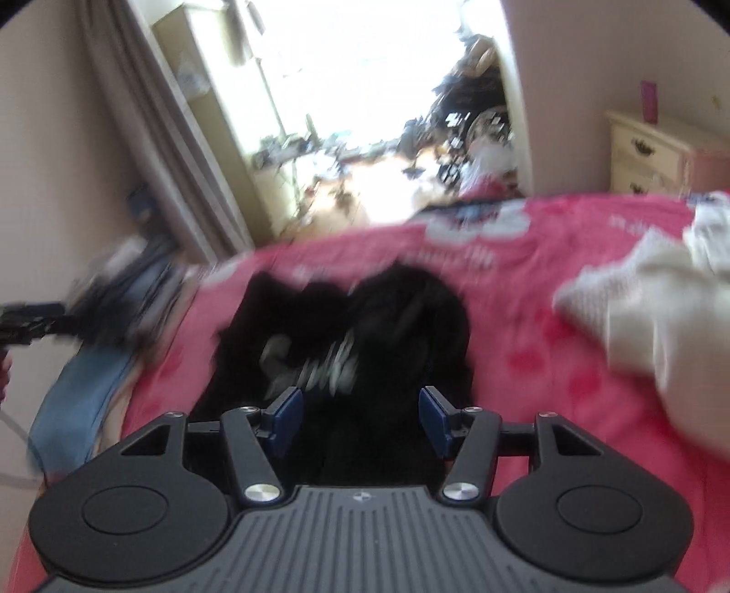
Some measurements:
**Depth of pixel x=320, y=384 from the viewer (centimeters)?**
40.5 centimeters

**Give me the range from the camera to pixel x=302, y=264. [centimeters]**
67.1 centimeters

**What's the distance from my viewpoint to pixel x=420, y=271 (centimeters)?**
50.9 centimeters

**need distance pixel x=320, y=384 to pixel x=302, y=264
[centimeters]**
33.0 centimeters

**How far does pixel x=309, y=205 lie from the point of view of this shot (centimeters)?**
246.1 centimeters

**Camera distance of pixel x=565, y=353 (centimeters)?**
34.6 centimeters

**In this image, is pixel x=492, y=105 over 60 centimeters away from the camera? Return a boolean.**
True

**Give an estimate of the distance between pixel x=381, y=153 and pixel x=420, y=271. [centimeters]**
248.4 centimeters

